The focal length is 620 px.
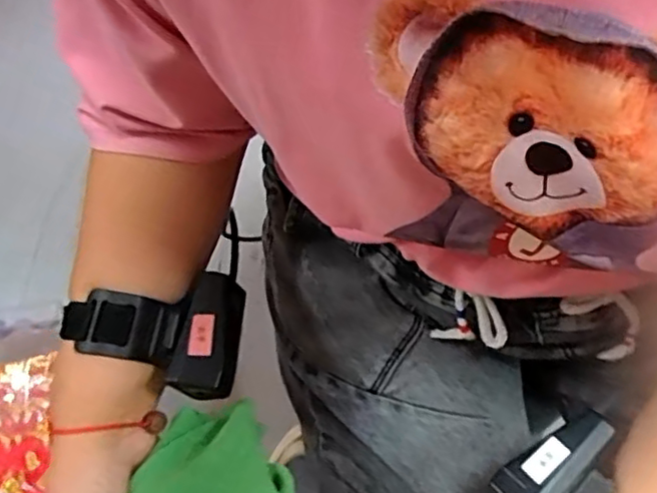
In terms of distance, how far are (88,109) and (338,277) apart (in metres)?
0.183

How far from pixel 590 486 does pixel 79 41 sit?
14.01 inches

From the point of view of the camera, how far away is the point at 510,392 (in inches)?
17.26

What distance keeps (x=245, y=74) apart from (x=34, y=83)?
113.4 cm

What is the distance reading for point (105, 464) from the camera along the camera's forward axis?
0.365 m

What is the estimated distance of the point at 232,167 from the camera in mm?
423

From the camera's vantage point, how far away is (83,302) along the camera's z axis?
14.55 inches

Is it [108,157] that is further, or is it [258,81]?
[108,157]

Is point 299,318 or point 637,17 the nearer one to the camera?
point 637,17

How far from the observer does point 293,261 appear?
0.446 meters

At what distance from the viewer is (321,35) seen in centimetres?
20.8

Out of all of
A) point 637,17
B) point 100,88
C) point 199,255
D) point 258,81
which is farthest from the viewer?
point 199,255

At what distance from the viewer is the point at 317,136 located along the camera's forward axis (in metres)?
0.250

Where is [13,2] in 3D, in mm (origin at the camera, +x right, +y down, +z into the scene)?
(-575, -452, 1165)

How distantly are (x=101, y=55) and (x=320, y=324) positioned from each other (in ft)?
0.695

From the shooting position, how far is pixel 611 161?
0.662ft

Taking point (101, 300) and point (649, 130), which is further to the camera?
point (101, 300)

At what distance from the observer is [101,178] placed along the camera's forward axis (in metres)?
0.380

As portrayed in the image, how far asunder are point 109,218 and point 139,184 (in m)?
0.026

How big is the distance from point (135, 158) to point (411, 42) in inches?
8.86

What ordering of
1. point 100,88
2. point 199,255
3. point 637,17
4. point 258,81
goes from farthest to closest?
point 199,255, point 100,88, point 258,81, point 637,17

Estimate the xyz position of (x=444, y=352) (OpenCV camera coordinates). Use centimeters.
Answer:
(8.0, 7.1, 42.5)

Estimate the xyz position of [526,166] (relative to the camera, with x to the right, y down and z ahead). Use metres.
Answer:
(0.076, -0.031, 0.230)
